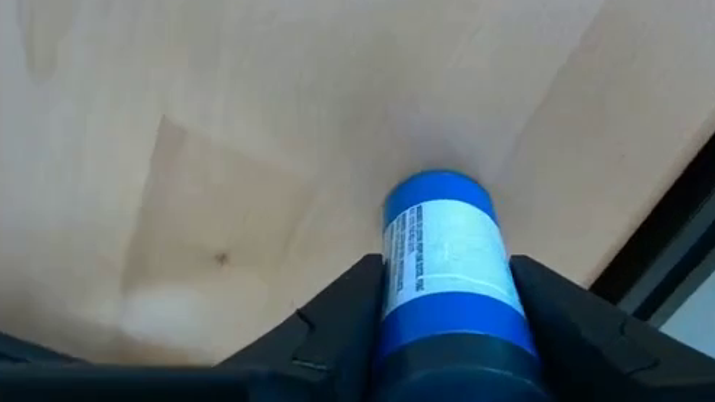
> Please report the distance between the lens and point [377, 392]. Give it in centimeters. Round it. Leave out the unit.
7
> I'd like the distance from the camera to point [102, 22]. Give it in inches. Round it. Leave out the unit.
5
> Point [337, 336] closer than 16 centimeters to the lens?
Yes
